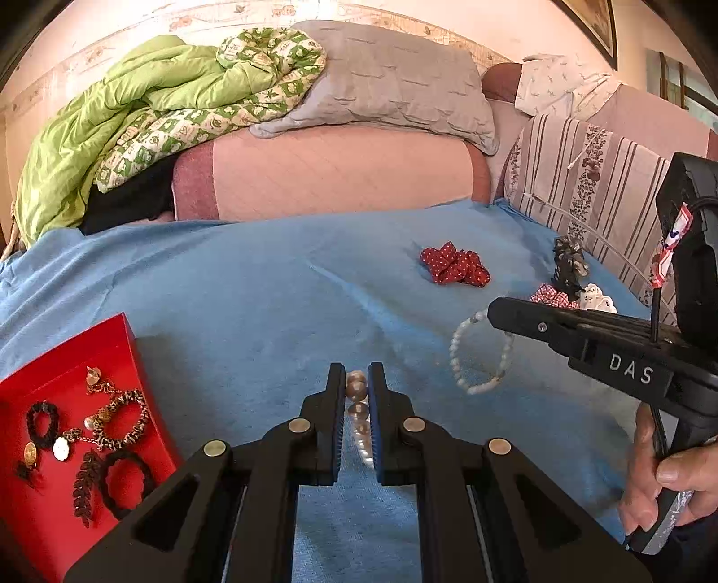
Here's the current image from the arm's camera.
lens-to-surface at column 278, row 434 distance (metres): 0.07
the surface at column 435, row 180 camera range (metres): 0.61
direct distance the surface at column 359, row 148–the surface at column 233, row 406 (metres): 0.54
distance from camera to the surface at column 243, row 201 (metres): 0.48
